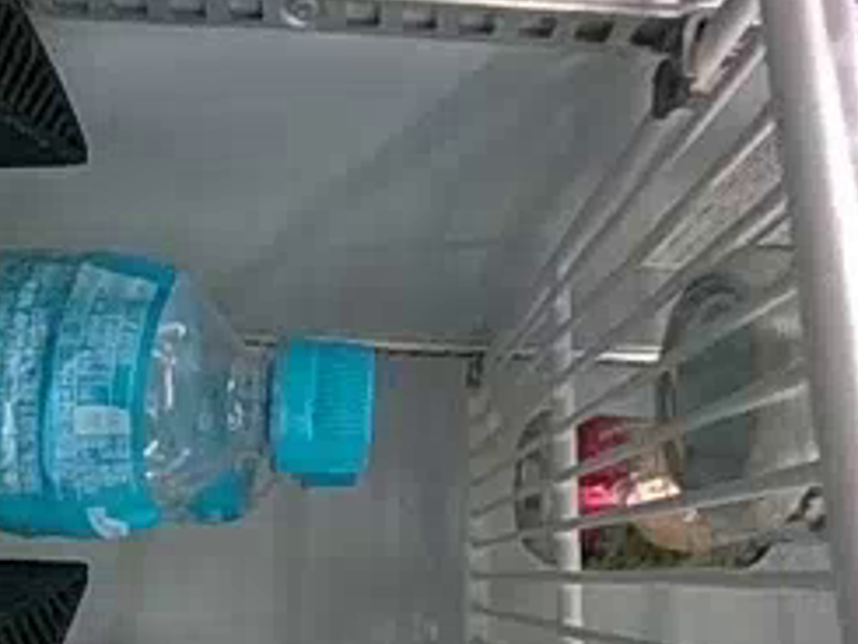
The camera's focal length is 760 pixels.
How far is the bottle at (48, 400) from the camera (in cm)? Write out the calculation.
True size: about 5.7 cm
Edges: (46, 533), (52, 256)
Size in the image = sqrt((52 - 46)^2 + (533 - 256)^2) = 277 px
Distance = focal length * true size / size in the image = 760 * 5.7 / 277 = 15.6 cm
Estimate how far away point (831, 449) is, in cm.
11.0
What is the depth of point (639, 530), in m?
0.291
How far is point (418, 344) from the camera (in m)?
0.442
